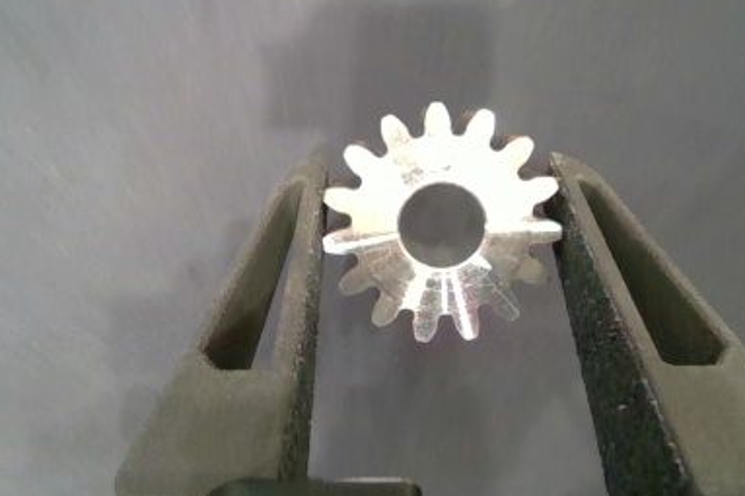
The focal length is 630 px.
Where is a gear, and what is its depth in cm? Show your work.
Pixel: (442, 156)
Edges: (441, 106), (441, 316)
Size in pixels = 316 - 106 = 210 px
Physical size ~ 3.5 cm
Distance = focal length * physical size / size in pixels = 630 * 3.5 / 210 = 10.5 cm
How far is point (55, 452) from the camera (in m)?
0.204
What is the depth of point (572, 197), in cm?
10.2
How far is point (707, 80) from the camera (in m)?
0.169
